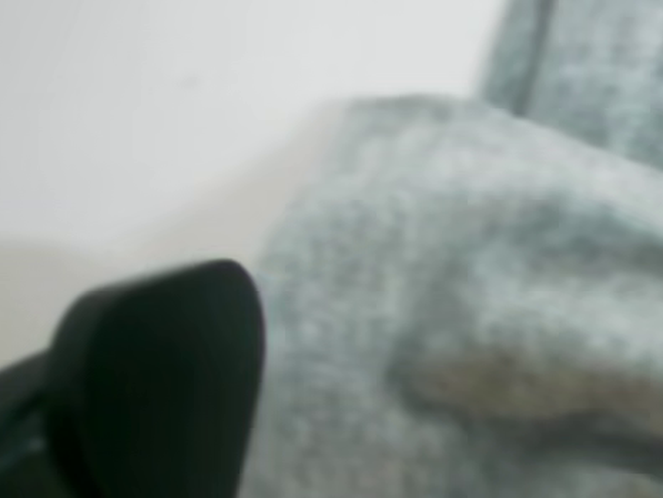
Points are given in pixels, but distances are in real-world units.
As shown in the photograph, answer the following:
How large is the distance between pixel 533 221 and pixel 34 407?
0.313ft

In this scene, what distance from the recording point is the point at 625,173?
14.4cm

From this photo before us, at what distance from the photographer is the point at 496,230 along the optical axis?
15.2cm

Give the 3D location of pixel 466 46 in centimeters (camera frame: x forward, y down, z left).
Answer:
(16.9, -4.3, -2.9)

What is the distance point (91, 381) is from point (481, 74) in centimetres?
11.2

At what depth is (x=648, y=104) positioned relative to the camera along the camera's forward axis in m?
0.149

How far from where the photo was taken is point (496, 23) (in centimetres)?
16.6

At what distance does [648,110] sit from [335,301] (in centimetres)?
7.4

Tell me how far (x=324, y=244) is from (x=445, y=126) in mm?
35

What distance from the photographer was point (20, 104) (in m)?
0.222

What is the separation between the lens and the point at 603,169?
14.6cm

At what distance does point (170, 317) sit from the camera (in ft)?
0.309

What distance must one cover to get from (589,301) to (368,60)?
7.3cm

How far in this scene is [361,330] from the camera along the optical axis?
0.532ft

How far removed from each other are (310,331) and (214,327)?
0.064 meters

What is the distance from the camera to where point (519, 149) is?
6.08 inches

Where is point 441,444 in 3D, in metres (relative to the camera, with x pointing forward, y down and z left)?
(0.152, 0.038, -0.021)

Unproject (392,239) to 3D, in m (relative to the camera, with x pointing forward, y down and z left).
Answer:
(0.161, -0.002, -0.013)
